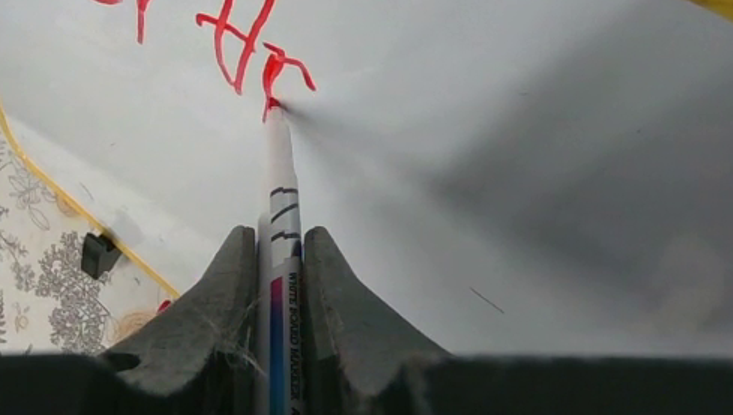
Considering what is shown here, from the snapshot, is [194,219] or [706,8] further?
[194,219]

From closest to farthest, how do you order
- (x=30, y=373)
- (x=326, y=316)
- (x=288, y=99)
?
(x=30, y=373) < (x=326, y=316) < (x=288, y=99)

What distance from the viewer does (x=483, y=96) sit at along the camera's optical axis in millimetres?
142

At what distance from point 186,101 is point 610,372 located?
0.202 m

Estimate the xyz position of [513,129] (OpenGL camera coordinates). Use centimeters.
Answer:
(3.1, 1.7, -14.3)

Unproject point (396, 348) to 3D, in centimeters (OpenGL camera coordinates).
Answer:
(0.3, -1.7, -8.2)

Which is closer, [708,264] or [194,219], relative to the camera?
[708,264]

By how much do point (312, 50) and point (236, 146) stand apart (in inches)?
2.50

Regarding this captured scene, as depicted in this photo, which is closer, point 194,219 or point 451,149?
point 451,149

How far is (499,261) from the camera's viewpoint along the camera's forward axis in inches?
6.83

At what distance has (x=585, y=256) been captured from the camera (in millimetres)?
154

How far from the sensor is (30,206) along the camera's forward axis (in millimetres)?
406

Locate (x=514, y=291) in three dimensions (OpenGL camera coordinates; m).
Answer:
(0.038, -0.022, -0.177)

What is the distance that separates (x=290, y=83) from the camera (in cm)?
17.8

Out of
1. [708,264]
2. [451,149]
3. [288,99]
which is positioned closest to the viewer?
[708,264]

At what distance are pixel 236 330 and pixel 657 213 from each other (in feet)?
0.294

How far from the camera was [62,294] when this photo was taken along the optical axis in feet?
1.304

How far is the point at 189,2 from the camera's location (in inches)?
7.15

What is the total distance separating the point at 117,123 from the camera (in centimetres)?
26.3

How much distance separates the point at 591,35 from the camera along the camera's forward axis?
0.119 metres

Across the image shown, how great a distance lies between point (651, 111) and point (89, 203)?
0.307 meters

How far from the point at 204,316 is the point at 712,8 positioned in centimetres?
9.0

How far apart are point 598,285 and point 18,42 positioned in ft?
0.850
